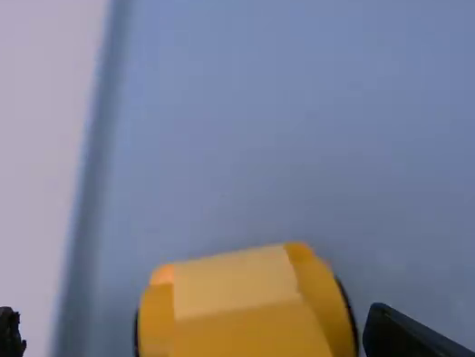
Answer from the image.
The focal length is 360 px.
Q: Camera view: the yellow-orange taxi seen at (251,356) left or right of the gripper?
A: right
